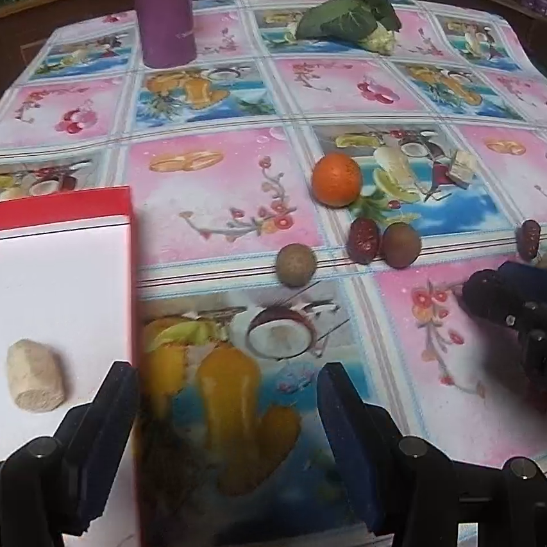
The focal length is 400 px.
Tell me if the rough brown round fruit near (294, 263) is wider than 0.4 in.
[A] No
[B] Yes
[B] Yes
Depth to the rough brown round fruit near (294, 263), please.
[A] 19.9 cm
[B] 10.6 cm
[A] 19.9 cm
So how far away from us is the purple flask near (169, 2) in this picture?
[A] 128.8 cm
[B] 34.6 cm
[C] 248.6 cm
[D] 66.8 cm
[B] 34.6 cm
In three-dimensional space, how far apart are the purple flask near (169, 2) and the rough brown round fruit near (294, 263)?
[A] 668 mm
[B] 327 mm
[B] 327 mm
